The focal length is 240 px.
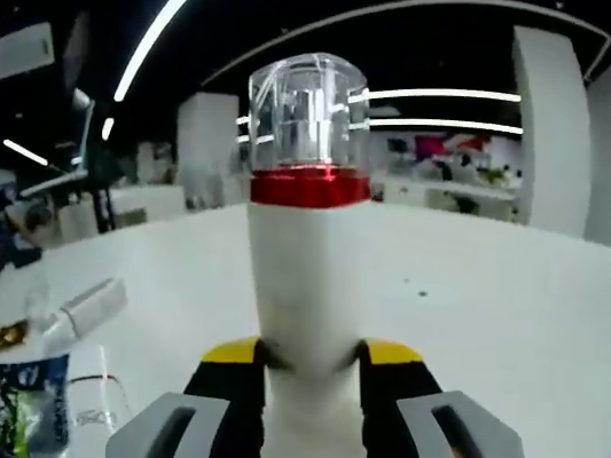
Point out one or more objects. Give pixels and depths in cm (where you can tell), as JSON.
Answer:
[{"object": "white bottle", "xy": [307, 293], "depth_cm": 8.0}, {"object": "clear tube", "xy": [85, 308]}, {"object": "green-printed packet", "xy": [28, 416]}]

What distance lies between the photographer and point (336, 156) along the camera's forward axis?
7.4cm

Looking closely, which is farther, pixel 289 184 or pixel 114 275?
pixel 114 275

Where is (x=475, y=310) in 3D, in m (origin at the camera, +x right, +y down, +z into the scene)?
(0.174, 0.083, 0.196)

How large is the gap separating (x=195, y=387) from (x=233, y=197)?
12.967ft

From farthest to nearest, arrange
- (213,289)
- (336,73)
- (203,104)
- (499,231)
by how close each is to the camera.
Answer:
(203,104), (499,231), (213,289), (336,73)

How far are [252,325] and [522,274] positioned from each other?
38.2cm

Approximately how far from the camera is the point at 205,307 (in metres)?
0.224

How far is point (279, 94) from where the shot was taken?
0.230ft

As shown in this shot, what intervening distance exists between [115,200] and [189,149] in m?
2.731

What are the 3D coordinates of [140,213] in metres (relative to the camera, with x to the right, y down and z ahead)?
(-1.399, -0.143, 1.723)

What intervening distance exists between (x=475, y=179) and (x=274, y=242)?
13.889ft

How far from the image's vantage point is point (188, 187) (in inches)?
156.05

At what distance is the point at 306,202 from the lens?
0.073 m

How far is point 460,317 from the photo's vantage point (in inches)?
7.44

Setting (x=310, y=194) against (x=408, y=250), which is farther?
(x=408, y=250)

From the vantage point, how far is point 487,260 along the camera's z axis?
0.324 meters

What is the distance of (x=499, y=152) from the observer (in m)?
3.180
